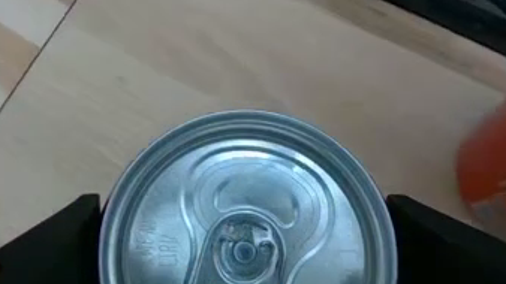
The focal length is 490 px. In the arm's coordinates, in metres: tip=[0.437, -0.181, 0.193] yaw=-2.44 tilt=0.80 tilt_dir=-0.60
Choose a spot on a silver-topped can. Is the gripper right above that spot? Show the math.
Silver-topped can: at (247, 239)
Going straight down, the gripper lands at: (245, 221)
Gap right in the image ≈ 0.003 m
Gap up in the image ≈ -0.008 m
Image right, in the arm's axes = (cos(yaw), sin(yaw)) = (cos(-2.44), sin(-2.44)) = (-0.764, -0.645)
Image up, in the arm's axes = (-sin(yaw), cos(yaw)) = (0.645, -0.764)
Move = gap right * image right + gap up * image up = 0.003 * (-0.764, -0.645) + (-0.008) * (0.645, -0.764) = (-0.007, 0.004) m
New position = tip + move = (0.437, -0.181) + (-0.007, 0.004) = (0.430, -0.177) m
Distance to move = sqrt((-0.007)^2 + 0.004^2) = 0.008 m
Lined up (within 0.02 m)? 0.008 < 0.02, so yes
